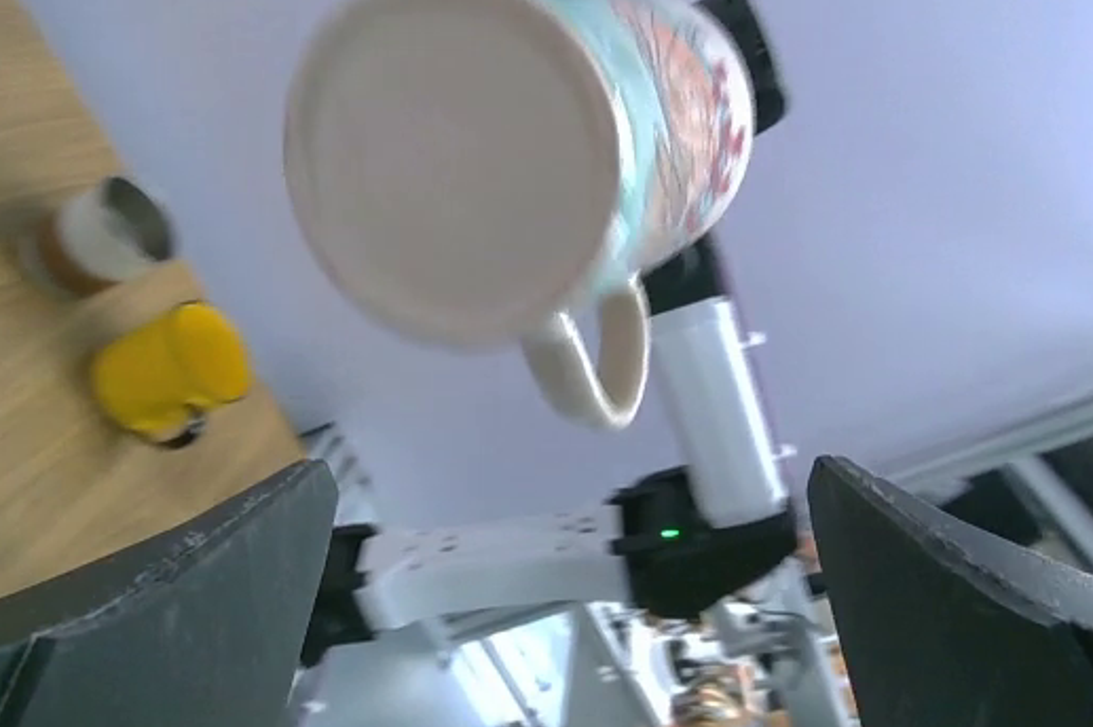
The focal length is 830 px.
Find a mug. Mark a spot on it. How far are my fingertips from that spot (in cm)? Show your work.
Where the fingertips would meet: pixel (565, 466), depth ≈ 14.9 cm
Mug: pixel (110, 233), depth ≈ 61.6 cm
Ahead = object depth - fingertip depth = 61.6 - 14.9 = 46.7 cm
Right of the fingertips ≈ -34.8 cm
Down from the fingertips ≈ -11.9 cm
Straight-line distance = sqrt(ahead^2 + right^2 + down^2) = sqrt(46.7^2 + (-34.8)^2 + (-11.9)^2) = 59.4 cm
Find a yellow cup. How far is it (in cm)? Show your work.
Position in the image: (180, 366)
Edge pixels: (108, 416), (243, 342)
Size in the image = sqrt((243 - 108)^2 + (416 - 342)^2) = 154 px
Actual size ≈ 11.6 cm
Depth = focal length * actual size / size in the image = 830 * 11.6 / 154 = 62.5 cm
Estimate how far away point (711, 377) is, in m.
0.507
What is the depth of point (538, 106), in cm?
15.6
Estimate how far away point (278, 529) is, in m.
0.123
